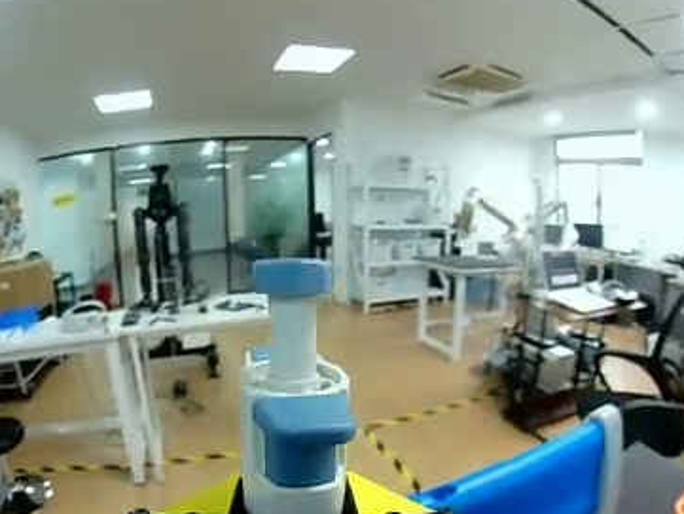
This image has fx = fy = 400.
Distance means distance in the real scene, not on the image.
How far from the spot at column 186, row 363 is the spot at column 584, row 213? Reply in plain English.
The estimated distance from the spot at column 186, row 363 to the spot at column 584, row 213 is 5.81 meters.
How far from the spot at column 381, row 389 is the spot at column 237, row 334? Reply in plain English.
The estimated distance from the spot at column 381, row 389 to the spot at column 237, row 334 is 1.78 meters.
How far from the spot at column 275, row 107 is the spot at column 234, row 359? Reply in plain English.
The estimated distance from the spot at column 275, row 107 to the spot at column 234, row 359 is 3.45 meters.
